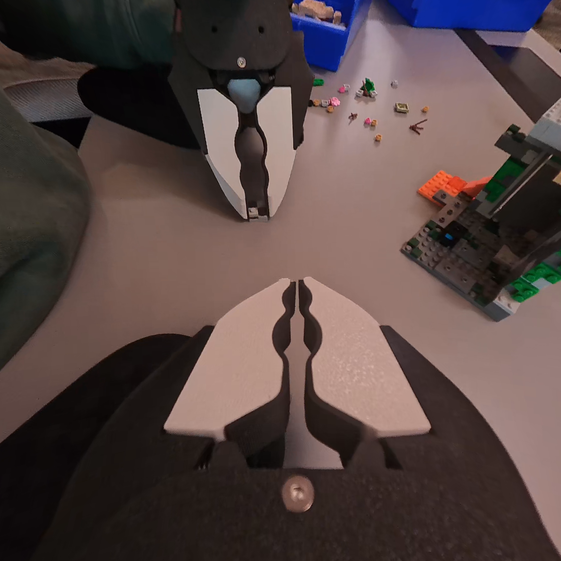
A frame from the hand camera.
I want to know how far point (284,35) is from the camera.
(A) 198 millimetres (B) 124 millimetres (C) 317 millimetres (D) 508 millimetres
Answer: A
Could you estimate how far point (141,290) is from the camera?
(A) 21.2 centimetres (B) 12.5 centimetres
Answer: A
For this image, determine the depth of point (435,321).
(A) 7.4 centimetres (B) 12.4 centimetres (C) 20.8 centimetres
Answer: C
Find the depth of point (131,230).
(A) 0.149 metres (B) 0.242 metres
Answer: B
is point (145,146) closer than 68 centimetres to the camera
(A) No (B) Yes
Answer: B
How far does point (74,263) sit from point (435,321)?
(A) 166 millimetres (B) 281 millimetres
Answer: B
